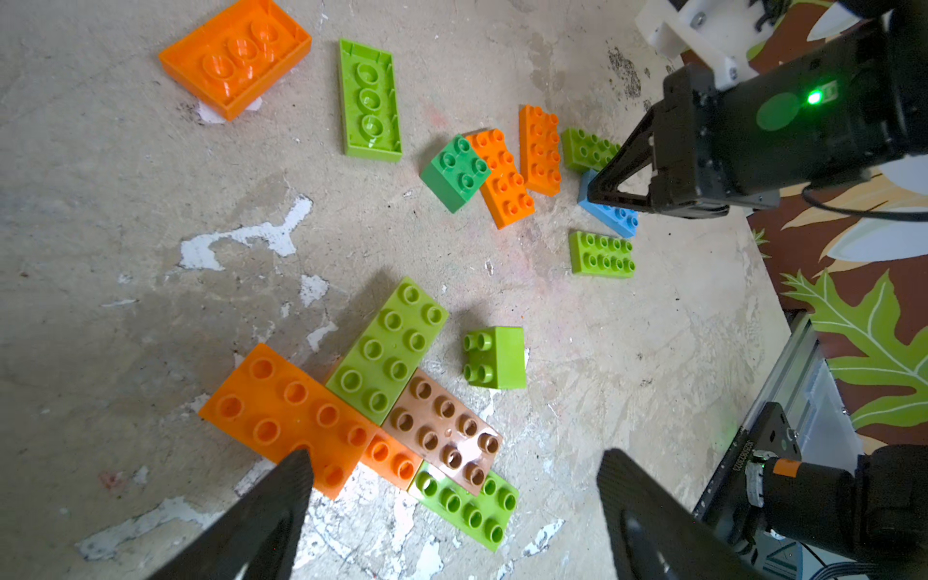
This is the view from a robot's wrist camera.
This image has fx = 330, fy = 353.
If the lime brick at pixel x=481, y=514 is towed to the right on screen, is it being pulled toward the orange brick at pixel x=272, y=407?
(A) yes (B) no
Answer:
B
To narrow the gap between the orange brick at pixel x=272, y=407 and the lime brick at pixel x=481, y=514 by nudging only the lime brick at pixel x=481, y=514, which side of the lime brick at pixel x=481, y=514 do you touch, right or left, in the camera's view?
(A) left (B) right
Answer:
B
